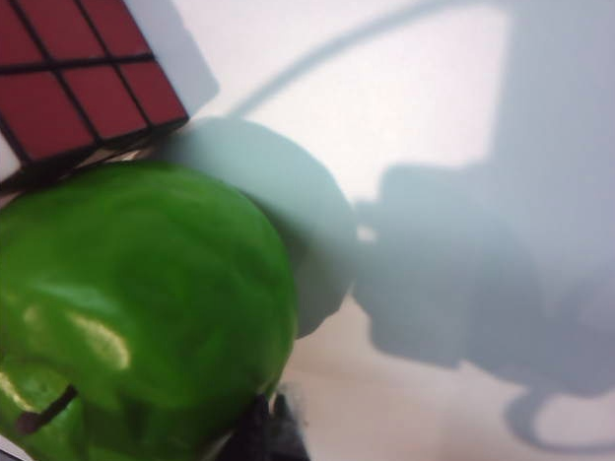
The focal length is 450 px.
Along the optical axis, the spot at (498, 329) lies beyond the spot at (67, 242) by 55 millimetres.
The estimated depth of the spot at (609, 55) from the camera is 102 millimetres.
Along the optical axis, the spot at (566, 60) is offset behind the spot at (69, 304) by 28 millimetres.
